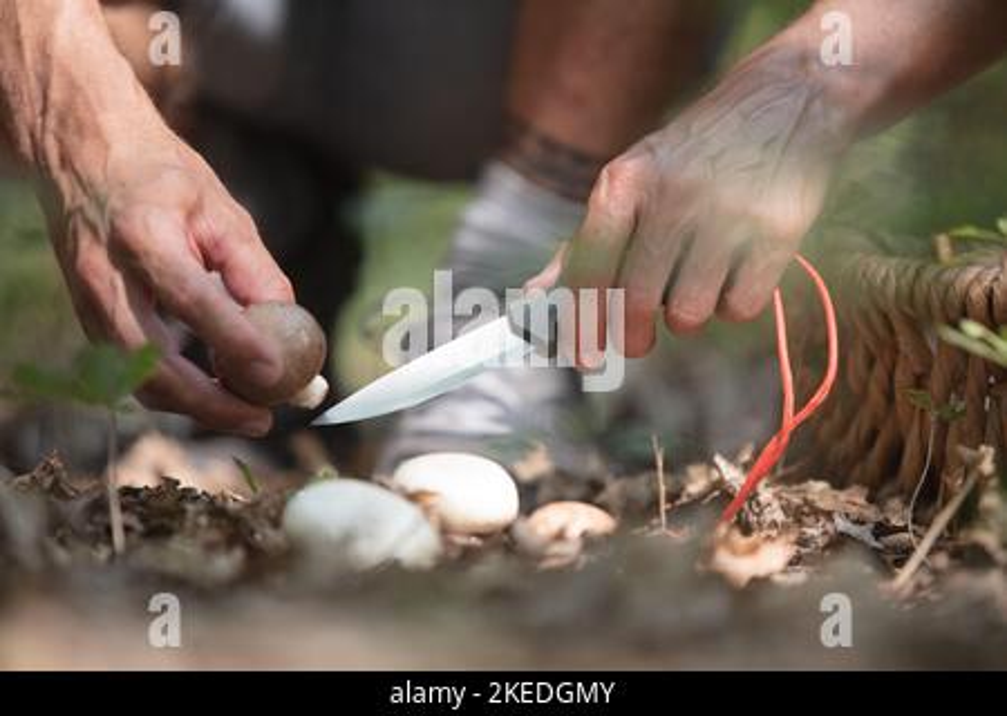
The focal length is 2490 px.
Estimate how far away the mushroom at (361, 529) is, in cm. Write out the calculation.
Edges: (281, 518), (441, 541)
Real size ≈ 5.1 cm
Size in pixels = √((441 - 281)² + (541 - 518)²) = 162 px
Distance = focal length · real size / size in pixels = 2490 · 5.1 / 162 = 78.4 cm
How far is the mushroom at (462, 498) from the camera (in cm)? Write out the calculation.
Edges: (391, 485), (516, 485)
Real size ≈ 4.5 cm
Size in pixels = 516 - 391 = 125 px
Distance = focal length · real size / size in pixels = 2490 · 4.5 / 125 = 89.6 cm
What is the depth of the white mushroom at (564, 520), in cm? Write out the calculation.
Edges: (522, 523), (615, 518)
Real size ≈ 3.3 cm
Size in pixels = √((615 - 522)² + (523 - 518)²) = 93 px
Distance = focal length · real size / size in pixels = 2490 · 3.3 / 93 = 88.4 cm
